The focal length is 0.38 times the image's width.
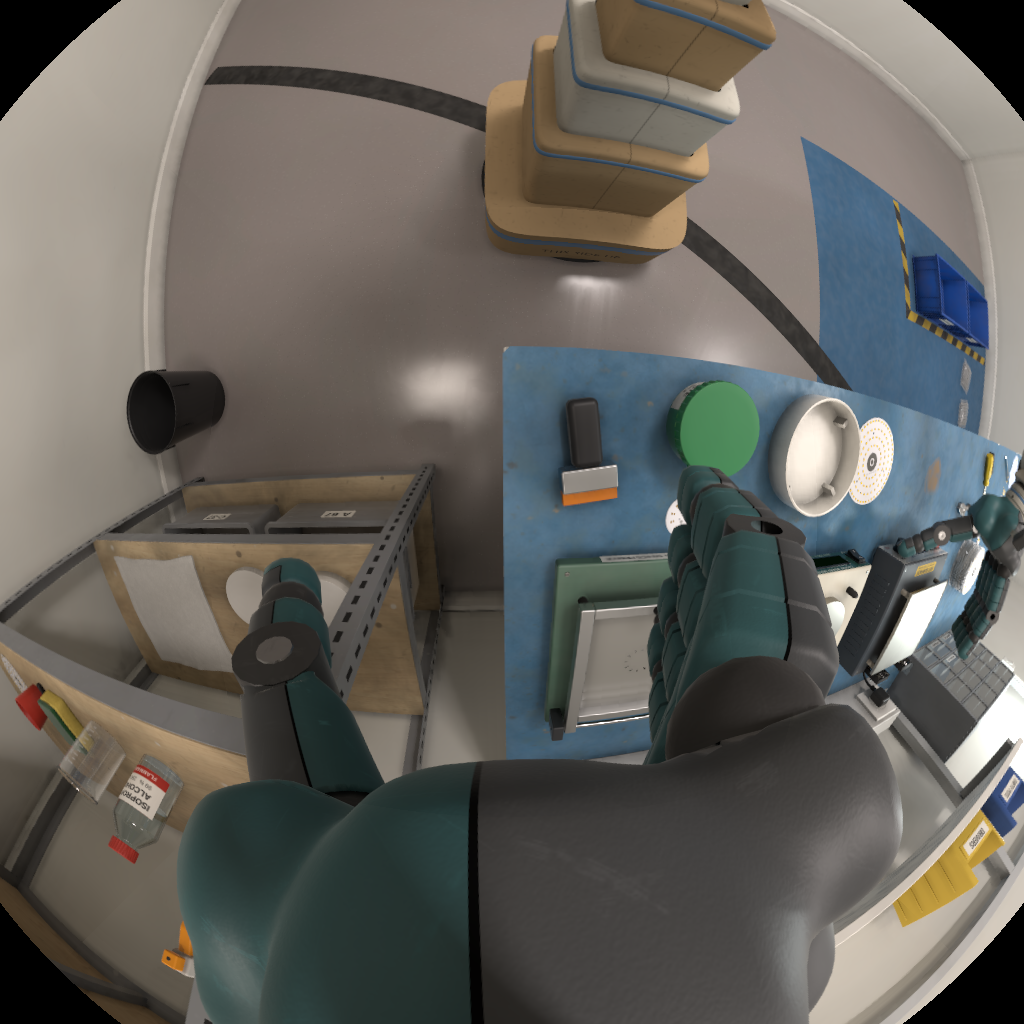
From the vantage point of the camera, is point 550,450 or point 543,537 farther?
point 543,537

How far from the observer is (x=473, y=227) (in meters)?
0.87

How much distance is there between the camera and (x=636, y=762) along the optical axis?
51.1cm

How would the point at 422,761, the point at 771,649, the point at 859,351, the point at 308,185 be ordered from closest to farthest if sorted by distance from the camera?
the point at 771,649
the point at 422,761
the point at 308,185
the point at 859,351

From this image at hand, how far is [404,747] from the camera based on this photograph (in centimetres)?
70.7

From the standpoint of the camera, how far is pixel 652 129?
379 millimetres

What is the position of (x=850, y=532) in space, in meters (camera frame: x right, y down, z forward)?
(0.486, 0.029, 0.408)

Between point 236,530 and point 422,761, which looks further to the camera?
point 236,530

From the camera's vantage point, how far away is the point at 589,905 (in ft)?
0.05

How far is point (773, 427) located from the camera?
0.35 meters

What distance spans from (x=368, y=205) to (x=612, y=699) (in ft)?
4.21

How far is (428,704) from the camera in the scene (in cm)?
81.7

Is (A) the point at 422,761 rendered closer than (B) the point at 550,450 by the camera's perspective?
No

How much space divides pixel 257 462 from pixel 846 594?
1474 millimetres

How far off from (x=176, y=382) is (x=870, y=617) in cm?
161.2

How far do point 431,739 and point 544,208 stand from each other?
121.9 cm

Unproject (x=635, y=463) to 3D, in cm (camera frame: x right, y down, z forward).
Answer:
(11.7, -4.6, 35.4)

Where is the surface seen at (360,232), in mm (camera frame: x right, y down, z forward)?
(-429, -792, 843)

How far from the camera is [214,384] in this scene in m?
0.92

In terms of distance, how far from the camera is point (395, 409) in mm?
1046

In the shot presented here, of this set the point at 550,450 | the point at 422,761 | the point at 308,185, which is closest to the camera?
the point at 550,450

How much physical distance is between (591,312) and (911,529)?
3.088 feet

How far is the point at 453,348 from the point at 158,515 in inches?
45.28
